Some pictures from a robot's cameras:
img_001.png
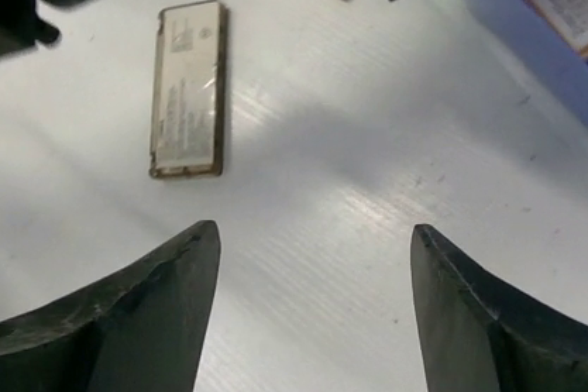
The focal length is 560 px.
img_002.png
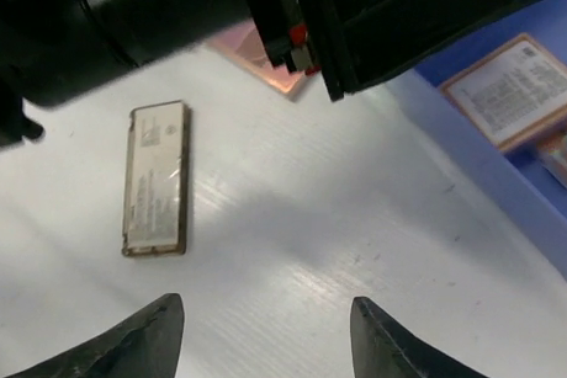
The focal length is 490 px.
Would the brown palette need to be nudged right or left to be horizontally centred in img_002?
Right.
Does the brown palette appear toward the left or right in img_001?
Left.
